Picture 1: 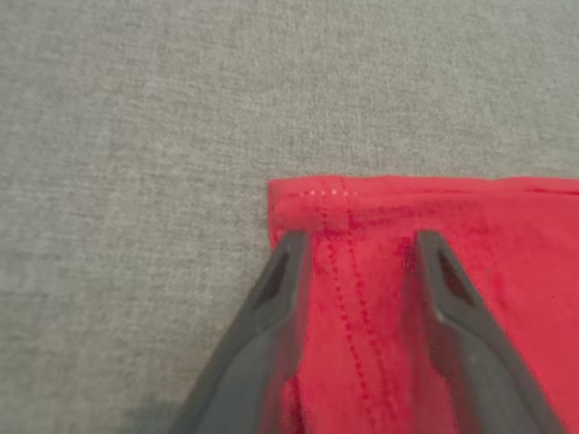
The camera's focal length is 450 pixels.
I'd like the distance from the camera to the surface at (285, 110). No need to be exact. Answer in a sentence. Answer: The surface at (285, 110) sits about 12 centimeters away.
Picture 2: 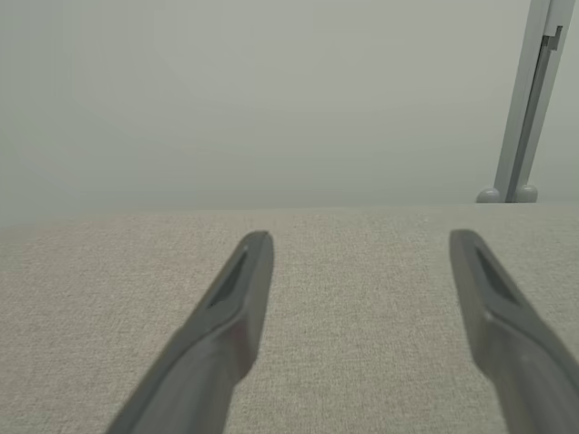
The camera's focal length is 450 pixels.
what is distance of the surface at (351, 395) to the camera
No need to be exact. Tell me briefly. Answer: 23 centimeters.
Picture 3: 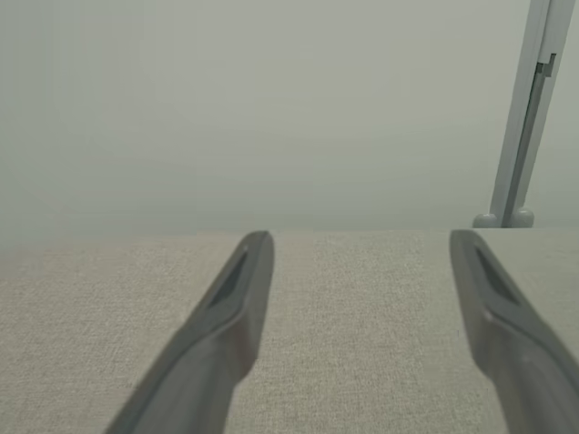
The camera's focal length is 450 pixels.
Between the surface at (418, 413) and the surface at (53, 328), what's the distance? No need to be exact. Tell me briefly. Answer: Just about 25 centimeters.
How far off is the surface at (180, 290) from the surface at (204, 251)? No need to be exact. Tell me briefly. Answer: Approximately 6 centimeters.
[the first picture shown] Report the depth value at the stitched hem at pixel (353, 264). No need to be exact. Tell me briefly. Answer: Estimated at 10 centimeters.
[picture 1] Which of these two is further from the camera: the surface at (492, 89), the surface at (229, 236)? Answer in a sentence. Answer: The surface at (492, 89) is deeper.
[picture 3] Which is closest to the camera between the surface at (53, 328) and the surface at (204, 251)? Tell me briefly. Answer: Closer: the surface at (53, 328)
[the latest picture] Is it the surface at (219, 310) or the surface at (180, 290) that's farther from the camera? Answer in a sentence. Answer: The surface at (180, 290) is further away.
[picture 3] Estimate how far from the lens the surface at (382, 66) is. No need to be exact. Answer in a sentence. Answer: I'd say 62 centimeters.
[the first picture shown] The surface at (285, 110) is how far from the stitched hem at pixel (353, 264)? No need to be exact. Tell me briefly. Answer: Around 4 centimeters, point to point.
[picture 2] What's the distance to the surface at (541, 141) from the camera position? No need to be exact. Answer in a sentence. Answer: It's roughly 67 centimeters from the lens.
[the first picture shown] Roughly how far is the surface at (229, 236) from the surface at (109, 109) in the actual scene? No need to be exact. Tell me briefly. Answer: Somewhere around 4 centimeters.
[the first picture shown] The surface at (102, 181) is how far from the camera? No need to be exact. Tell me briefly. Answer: 10 centimeters from the camera.
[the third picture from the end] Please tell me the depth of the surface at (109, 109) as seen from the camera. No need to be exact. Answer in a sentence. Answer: I'd say 11 centimeters.
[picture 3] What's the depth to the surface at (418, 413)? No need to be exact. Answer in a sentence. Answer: The camera is 23 centimeters from the surface at (418, 413).
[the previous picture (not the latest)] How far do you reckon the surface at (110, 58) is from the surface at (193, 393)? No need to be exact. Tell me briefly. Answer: Looks like 66 centimeters.
